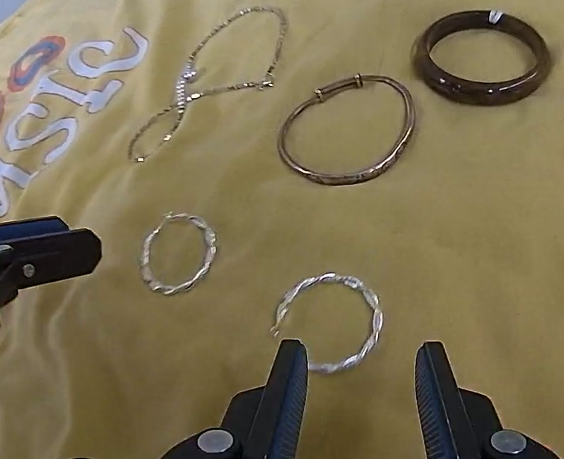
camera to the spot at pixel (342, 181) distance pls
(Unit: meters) 0.204 m
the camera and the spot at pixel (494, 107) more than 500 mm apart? No
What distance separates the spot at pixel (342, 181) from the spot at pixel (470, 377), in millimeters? 103 mm
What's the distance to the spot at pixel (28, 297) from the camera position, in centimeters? 22.3 cm
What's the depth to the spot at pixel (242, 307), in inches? 7.1 in
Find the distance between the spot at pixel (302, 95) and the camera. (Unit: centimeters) 24.5 cm
